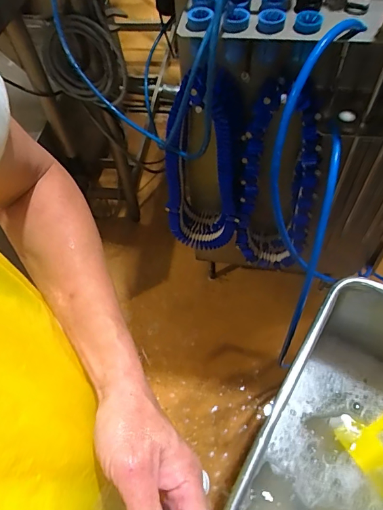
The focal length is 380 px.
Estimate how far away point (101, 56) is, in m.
1.027
